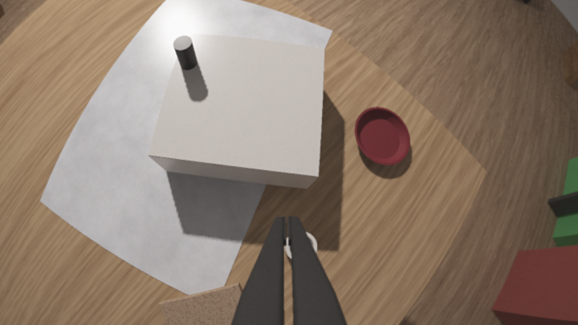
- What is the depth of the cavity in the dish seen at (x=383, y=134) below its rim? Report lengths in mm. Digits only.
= 10
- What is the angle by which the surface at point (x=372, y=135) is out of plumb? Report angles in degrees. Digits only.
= 90
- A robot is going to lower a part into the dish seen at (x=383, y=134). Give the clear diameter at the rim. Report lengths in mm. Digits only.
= 75
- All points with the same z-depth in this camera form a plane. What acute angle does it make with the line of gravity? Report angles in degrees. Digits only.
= 72
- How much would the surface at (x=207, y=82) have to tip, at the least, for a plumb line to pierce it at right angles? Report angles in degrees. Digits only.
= 0
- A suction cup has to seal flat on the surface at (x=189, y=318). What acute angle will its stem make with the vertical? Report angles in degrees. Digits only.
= 0
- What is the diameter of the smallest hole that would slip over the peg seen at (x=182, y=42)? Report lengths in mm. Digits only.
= 20
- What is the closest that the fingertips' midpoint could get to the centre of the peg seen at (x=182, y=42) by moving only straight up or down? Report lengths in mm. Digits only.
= 201
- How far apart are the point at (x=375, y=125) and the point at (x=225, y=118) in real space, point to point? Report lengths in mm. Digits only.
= 198
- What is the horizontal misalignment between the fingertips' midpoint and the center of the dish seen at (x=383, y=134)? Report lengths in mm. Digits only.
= 185
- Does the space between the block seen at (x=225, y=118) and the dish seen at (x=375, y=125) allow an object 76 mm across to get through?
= No
